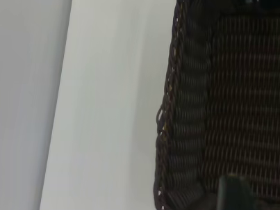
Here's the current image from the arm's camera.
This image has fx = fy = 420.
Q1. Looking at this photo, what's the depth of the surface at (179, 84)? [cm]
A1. It's about 50.9 cm away.

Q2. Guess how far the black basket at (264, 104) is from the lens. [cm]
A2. I'd estimate 55.0 cm.

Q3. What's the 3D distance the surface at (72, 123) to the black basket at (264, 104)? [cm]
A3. ~32.3 cm

